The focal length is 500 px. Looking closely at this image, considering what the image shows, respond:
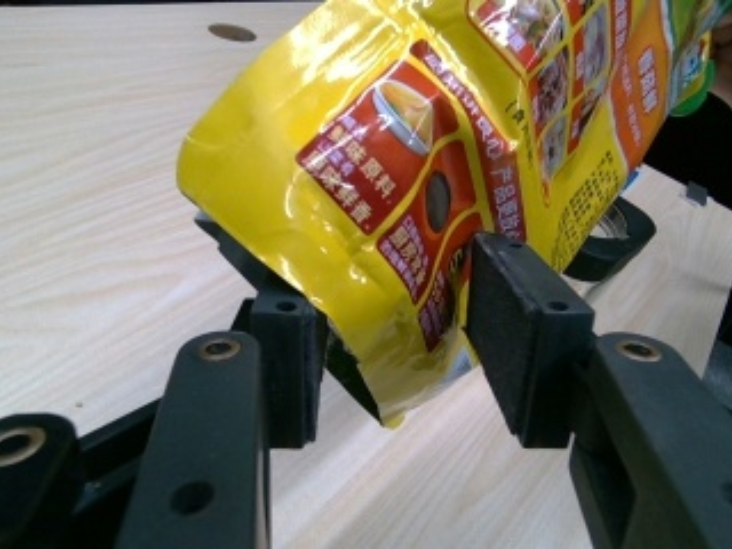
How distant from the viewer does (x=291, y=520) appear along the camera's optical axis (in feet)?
0.594

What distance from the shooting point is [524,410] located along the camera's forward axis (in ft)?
0.271

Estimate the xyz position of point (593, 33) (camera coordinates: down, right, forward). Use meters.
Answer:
(-0.056, 0.053, 0.114)

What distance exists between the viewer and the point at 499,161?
0.101 metres

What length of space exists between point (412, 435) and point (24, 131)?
298 millimetres

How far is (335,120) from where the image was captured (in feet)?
0.297

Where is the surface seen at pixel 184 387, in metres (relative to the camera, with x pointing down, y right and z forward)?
(0.015, -0.024, 0.064)

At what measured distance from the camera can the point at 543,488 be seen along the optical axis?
0.712 feet

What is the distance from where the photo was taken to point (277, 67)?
91 millimetres

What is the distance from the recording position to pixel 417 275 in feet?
0.320

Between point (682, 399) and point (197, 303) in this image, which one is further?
point (197, 303)

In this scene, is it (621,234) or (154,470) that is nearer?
(154,470)

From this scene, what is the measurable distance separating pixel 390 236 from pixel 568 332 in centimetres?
3.5

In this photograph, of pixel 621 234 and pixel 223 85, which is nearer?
pixel 621 234

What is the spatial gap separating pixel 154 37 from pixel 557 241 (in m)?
0.459

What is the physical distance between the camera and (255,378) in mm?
67

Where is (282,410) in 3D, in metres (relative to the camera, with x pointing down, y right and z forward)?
(0.023, -0.014, 0.083)

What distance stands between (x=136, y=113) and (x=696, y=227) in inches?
19.29

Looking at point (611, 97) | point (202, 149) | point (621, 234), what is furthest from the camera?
point (621, 234)

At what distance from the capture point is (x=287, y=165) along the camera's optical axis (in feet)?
0.290

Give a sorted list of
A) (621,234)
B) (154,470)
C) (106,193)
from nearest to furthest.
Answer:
(154,470)
(621,234)
(106,193)

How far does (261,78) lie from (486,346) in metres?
0.066

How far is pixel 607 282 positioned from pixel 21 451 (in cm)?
36.3
